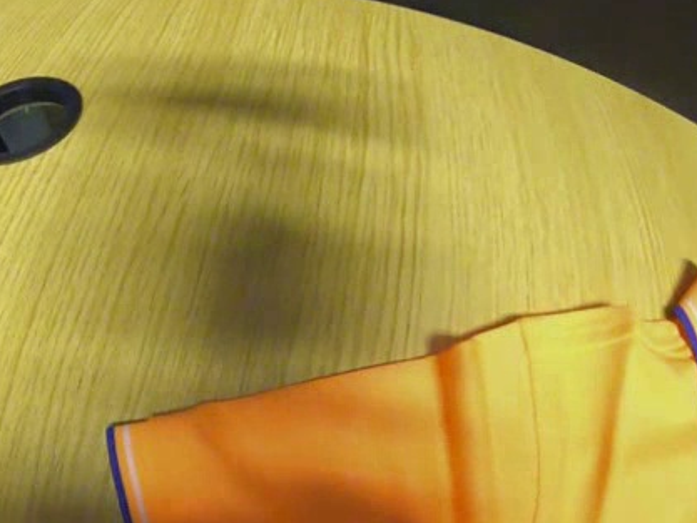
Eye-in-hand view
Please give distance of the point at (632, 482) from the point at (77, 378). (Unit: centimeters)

Between the point at (632, 482) and the point at (77, 378), the distance is 21.8 cm.

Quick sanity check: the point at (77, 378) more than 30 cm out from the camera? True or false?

false

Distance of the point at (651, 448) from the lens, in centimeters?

Seen from the camera, the point at (651, 448) lies at a depth of 18.9 cm.

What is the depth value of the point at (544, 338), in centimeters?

In camera coordinates, the point at (544, 338) has a depth of 20.0 cm.

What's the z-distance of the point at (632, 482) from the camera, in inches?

The distance from the camera to the point at (632, 482) is 7.1 in.

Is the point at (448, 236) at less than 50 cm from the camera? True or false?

true

